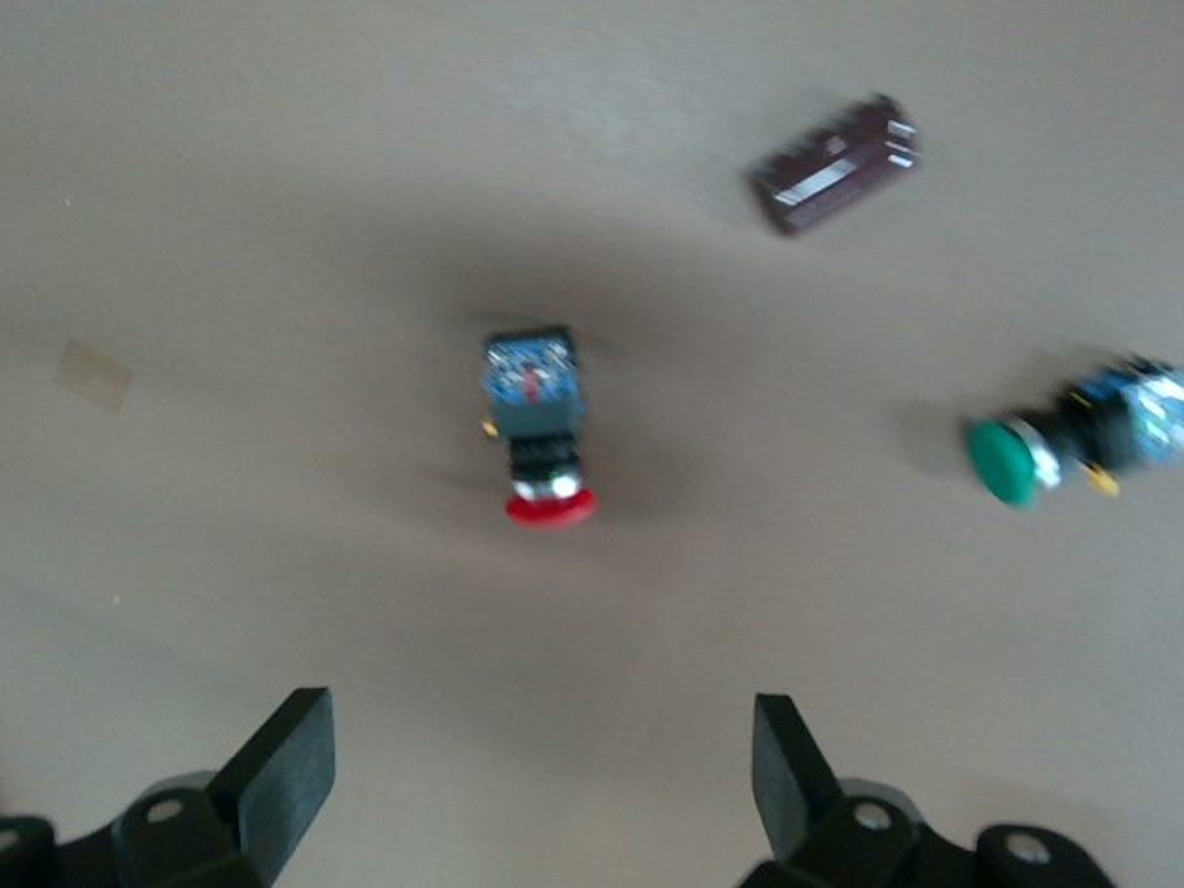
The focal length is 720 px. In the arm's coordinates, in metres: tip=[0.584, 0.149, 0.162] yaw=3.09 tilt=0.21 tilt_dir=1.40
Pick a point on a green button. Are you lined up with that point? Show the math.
Green button: pixel (1055, 444)
Going straight down, the gripper lands at: (574, 484)
Gap right in the image ≈ 0.192 m
Gap up in the image ≈ 0.016 m
Image right, in the arm's axes = (cos(yaw), sin(yaw)) = (cos(3.09), sin(3.09)) = (-0.999, 0.052)
Image up, in the arm's axes = (-sin(yaw), cos(yaw)) = (-0.052, -0.999)
Move = gap right × image right + gap up × image up = 0.192 × (-0.999, 0.052) + 0.016 × (-0.052, -0.999) = (-0.193, -0.006) m
New position = tip + move = (0.584, 0.149) + (-0.193, -0.006) = (0.391, 0.143) m
Length of the move = √((-0.193)² + (-0.006)²) = 0.193 m
Lined up (within 0.02 m)? 0.193 ≥ 0.02, so no
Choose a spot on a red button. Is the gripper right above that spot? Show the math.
Red button: pixel (535, 428)
Going straight down, the gripper lands at: (574, 484)
Gap right in the image ≈ -0.014 m
Gap up in the image ≈ 0.025 m
Image right, in the arm's axes = (cos(yaw), sin(yaw)) = (cos(3.09), sin(3.09)) = (-0.999, 0.052)
Image up, in the arm's axes = (-sin(yaw), cos(yaw)) = (-0.052, -0.999)
Move = gap right × image right + gap up × image up = -0.014 × (-0.999, 0.052) + 0.025 × (-0.052, -0.999) = (0.013, -0.026) m
New position = tip + move = (0.584, 0.149) + (0.013, -0.026) = (0.597, 0.123) m
Length of the move = √(0.013² + (-0.026)²) = 0.029 m
Lined up (within 0.02 m)? 0.029 ≥ 0.02, so no
